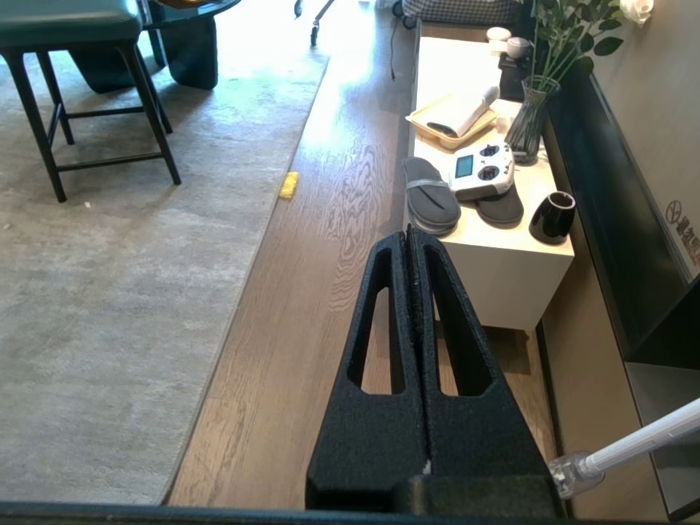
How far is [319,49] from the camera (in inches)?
103.50

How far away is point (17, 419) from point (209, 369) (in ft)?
1.503

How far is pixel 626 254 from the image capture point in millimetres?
974

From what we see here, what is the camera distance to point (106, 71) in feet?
7.020

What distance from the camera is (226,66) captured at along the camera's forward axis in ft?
8.009

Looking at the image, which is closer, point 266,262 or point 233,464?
point 233,464

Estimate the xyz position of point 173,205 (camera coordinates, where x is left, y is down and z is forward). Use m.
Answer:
(0.638, -0.209, 1.703)

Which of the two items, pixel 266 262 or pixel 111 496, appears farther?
pixel 266 262

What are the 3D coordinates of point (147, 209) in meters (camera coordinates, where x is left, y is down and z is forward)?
(0.721, -0.191, 1.686)

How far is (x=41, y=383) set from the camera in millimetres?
1224

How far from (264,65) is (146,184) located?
1.066m

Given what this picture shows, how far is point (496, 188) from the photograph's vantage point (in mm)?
1113

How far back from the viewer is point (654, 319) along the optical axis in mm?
855

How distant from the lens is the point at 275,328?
1.371 metres

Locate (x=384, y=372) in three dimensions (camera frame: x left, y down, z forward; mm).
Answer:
(-94, 305, 1310)

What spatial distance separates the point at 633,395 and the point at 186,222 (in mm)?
1412

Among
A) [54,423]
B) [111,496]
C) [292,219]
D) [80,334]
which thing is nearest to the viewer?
[111,496]

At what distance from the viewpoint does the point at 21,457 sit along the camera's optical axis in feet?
3.602

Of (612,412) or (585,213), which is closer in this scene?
(612,412)

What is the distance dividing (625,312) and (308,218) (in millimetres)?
1070

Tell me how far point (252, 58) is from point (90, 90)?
80.7 cm

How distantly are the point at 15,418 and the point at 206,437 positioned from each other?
470 millimetres

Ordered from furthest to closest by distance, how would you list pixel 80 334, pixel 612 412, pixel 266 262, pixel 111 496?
pixel 266 262 → pixel 80 334 → pixel 111 496 → pixel 612 412
